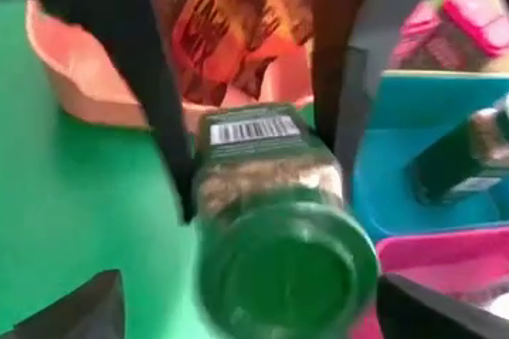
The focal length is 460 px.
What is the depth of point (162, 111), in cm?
13.0
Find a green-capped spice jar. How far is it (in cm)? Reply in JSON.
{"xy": [288, 265], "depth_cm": 10.4}
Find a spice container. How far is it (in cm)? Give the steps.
Pixel: (491, 146)
Edge pixels: (468, 120), (502, 177)
Apparent span = √((502 − 468)² + (177 − 120)²) = 66 px
Actual span ≈ 5.0 cm
Distance from the camera = focal length × actual span ÷ apparent span = 460 × 5.0 ÷ 66 = 34.8 cm
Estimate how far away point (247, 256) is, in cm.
10.3
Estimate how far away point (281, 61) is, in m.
0.40
